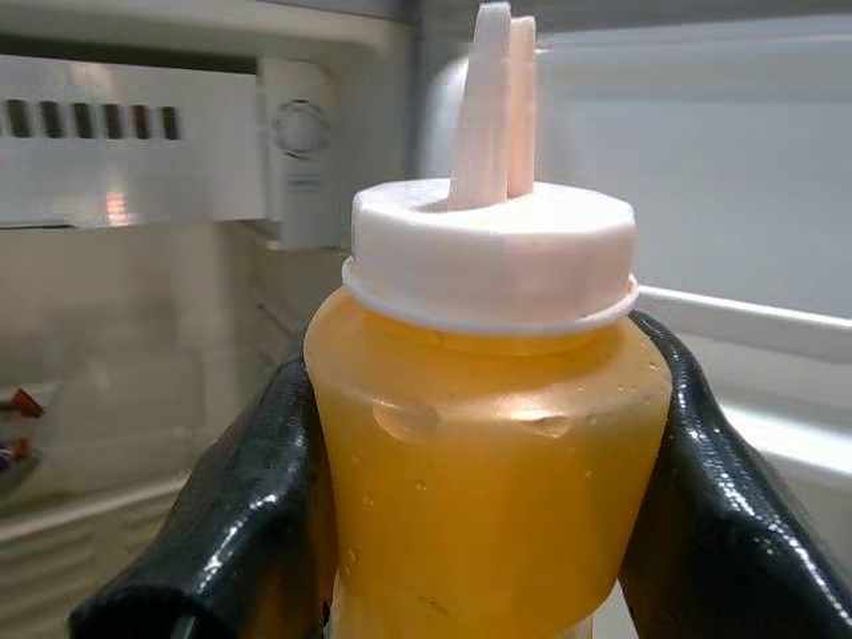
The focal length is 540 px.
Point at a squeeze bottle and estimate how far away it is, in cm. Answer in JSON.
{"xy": [493, 392], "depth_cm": 5.7}
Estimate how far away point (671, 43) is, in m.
0.213
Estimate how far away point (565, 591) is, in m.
0.066
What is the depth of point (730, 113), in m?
0.205
